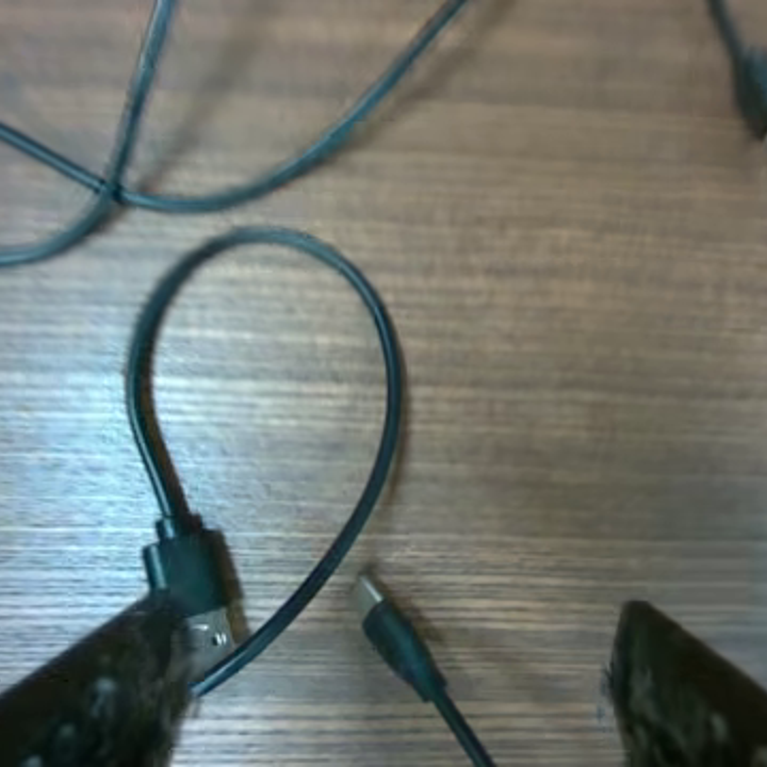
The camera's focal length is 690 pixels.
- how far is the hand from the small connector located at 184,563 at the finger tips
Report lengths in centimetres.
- 7.1 cm
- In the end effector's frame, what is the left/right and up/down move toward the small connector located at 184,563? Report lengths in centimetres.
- 4.8 cm to the left / 2.7 cm down
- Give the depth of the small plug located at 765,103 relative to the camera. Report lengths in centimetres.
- 17.1 cm
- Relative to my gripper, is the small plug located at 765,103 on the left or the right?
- right
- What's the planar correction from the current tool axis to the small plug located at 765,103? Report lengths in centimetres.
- 8.9 cm to the right / 6.0 cm up
